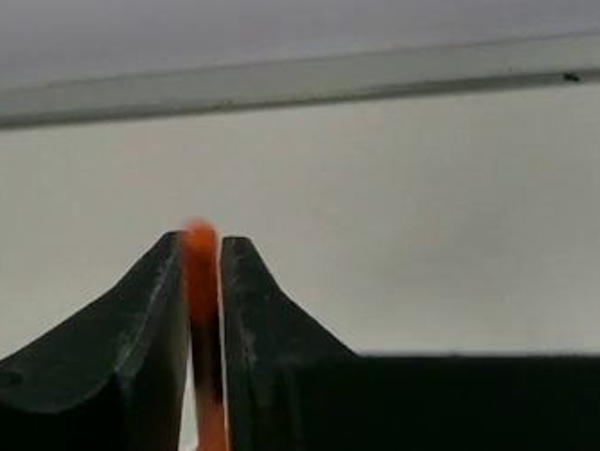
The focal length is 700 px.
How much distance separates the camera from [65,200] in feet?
1.279

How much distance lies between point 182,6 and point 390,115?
0.121 meters

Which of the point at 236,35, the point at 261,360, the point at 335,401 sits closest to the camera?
the point at 335,401

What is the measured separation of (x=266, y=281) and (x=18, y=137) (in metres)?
0.343

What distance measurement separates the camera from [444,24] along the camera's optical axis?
1.191 ft

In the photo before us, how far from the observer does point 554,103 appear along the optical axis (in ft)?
1.152

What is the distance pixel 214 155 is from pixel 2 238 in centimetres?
13.3

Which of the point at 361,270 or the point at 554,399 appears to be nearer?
the point at 554,399

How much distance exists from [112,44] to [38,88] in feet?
0.247

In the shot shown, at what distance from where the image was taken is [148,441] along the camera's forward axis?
0.315ft

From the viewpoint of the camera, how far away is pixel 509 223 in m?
0.338

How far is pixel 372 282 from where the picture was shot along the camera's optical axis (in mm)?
342

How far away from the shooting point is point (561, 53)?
14.32 inches

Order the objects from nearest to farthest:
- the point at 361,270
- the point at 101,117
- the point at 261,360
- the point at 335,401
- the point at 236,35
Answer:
the point at 335,401 → the point at 261,360 → the point at 361,270 → the point at 236,35 → the point at 101,117

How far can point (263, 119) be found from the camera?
380mm

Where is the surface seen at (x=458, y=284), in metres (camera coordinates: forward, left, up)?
(0.334, -0.072, -0.027)

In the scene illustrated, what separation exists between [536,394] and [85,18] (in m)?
0.367

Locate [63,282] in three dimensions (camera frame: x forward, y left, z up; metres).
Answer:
(0.374, 0.128, -0.031)

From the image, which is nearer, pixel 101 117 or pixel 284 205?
pixel 284 205

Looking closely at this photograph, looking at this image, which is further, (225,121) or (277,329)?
(225,121)

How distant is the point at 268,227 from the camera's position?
0.361m

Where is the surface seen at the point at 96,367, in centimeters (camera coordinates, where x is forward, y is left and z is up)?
(7.8, 2.3, -1.6)

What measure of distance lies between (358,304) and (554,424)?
1.009 ft
